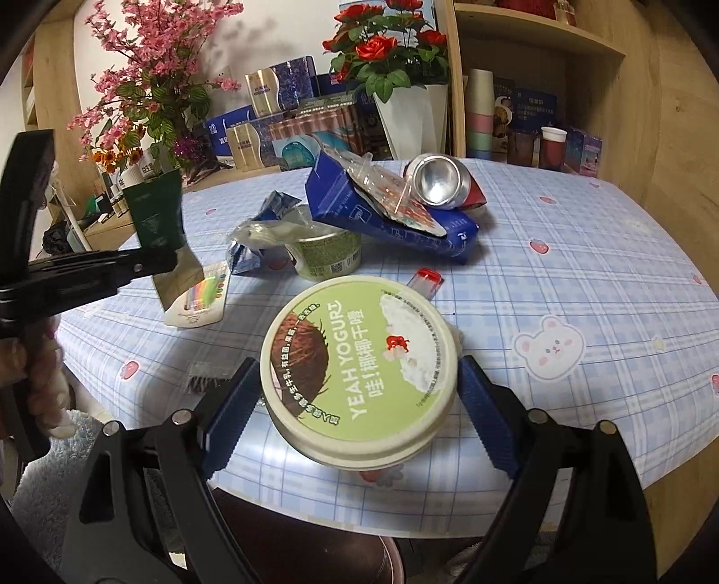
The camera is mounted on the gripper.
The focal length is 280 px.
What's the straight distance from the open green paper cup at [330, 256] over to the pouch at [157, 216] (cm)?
15.1

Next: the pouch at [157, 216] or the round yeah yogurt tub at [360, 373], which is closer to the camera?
round yeah yogurt tub

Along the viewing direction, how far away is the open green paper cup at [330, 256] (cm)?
24.5

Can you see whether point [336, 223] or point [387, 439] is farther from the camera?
point [336, 223]

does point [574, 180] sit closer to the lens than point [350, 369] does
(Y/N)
N.

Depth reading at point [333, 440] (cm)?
8.5

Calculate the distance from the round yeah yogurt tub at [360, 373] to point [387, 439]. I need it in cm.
2.7

